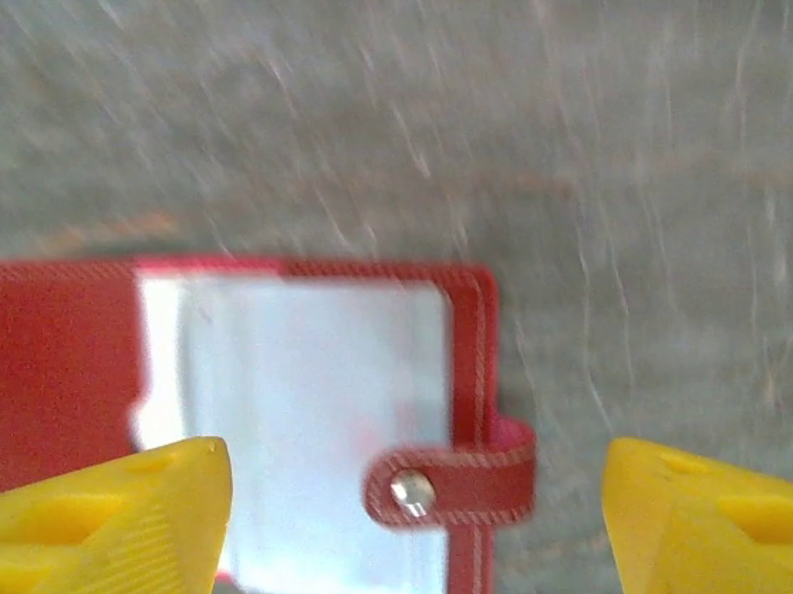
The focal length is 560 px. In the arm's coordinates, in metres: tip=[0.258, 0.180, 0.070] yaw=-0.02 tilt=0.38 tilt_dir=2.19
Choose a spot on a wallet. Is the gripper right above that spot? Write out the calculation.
Wallet: pixel (344, 377)
Going straight down, the gripper lands at: (464, 361)
Gap right in the image ~ -0.031 m
Gap up in the image ~ -0.005 m
Image right, in the arm's axes = (cos(yaw), sin(yaw)) = (cos(-0.02), sin(-0.02)) = (1.000, -0.020)
Image up, in the arm's axes = (-sin(yaw), cos(yaw)) = (0.020, 1.000)
Move = gap right * image right + gap up * image up = -0.031 * (1.000, -0.020) + (-0.005) * (0.020, 1.000) = (-0.031, -0.004) m
Target = tip + move = (0.258, 0.180) + (-0.031, -0.004) = (0.227, 0.176) m
Length of the move = sqrt((-0.031)**2 + (-0.004)**2) = 0.031 m
Lined up (within 0.02 m)? 0.031 >= 0.02, so no
